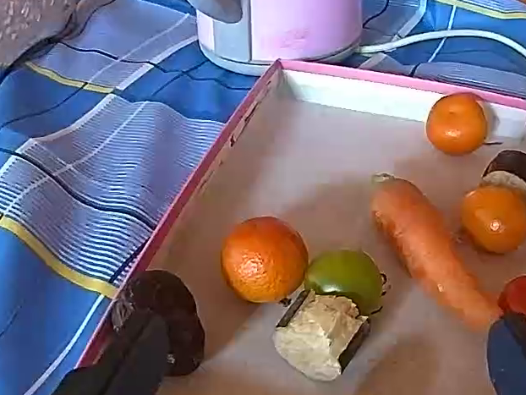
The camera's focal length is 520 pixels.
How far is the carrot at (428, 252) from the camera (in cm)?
25.1
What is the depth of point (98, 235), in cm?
25.7
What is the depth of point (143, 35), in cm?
46.0
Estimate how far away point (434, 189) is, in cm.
30.3
